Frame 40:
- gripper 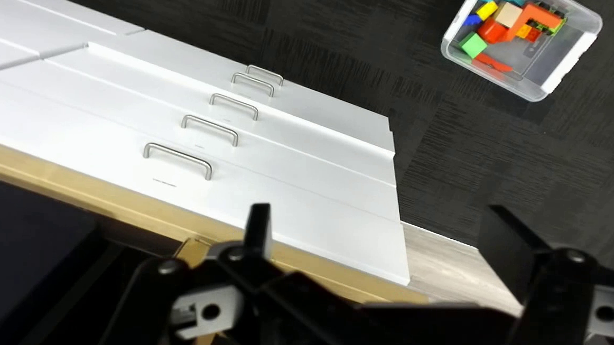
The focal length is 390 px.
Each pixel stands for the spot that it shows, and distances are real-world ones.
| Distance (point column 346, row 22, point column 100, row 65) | 2 feet |
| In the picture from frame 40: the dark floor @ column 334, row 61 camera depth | 4 feet |
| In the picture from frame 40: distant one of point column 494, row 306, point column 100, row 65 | point column 494, row 306 |
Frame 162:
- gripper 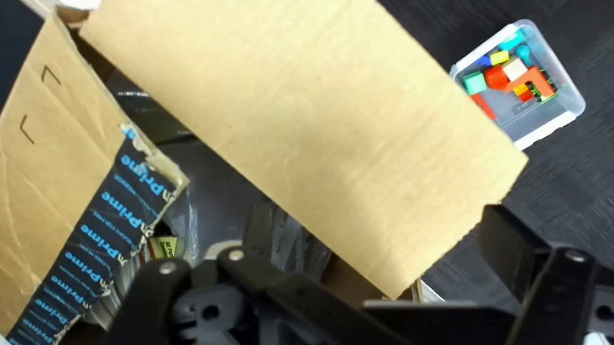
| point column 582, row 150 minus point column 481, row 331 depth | 4 feet |
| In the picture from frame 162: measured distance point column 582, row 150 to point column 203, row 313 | 5 feet |
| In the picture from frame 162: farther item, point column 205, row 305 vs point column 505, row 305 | point column 505, row 305 |
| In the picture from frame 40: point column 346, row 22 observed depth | 4 feet |
